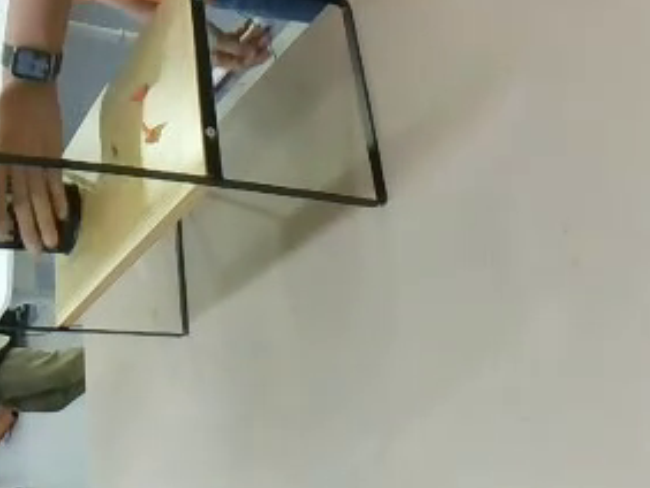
Of the spot at pixel <533, 307> and the spot at pixel <125, 309>, which is a longer way from the camera?

The spot at pixel <125, 309>.

Tell me the distance between the spot at pixel <125, 309> and the spot at pixel <540, 456>. [centimeters] Roughly is fine. Say it as you would aloud.

Seventy-seven centimetres.

What's the as-the-crow-flies distance from the spot at pixel <296, 443> to the spot at pixel <533, 307>? [centimeters] Roughly is fine. Say it as you would aloud.

Thirty-one centimetres.

